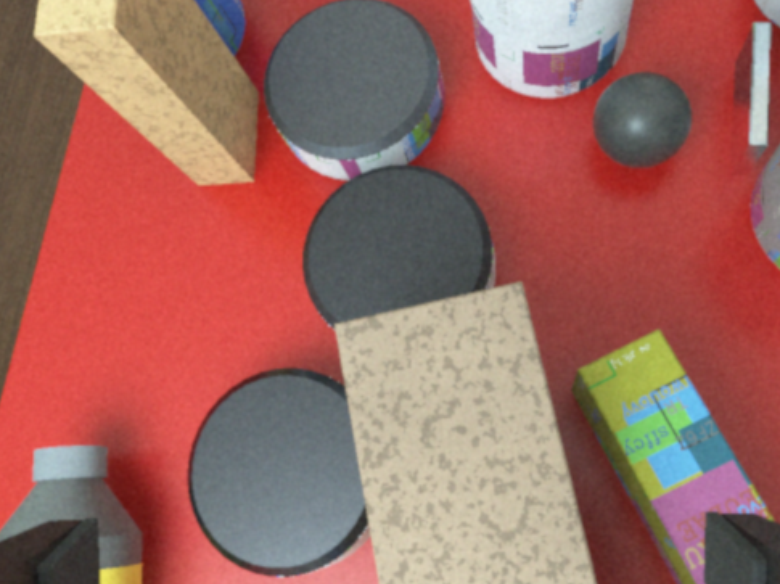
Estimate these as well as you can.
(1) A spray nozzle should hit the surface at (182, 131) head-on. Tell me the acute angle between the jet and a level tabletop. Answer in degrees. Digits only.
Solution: 0
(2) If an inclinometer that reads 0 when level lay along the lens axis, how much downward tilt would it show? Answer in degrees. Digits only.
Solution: 73
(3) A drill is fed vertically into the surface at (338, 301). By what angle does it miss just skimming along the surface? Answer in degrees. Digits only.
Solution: 90
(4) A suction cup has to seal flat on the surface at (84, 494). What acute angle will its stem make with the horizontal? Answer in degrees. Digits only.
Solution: 31
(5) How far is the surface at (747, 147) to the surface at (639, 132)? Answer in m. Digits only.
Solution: 0.05
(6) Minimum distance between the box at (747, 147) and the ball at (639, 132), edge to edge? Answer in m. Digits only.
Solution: 0.02
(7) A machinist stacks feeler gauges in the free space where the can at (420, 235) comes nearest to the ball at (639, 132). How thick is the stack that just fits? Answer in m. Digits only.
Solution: 0.06
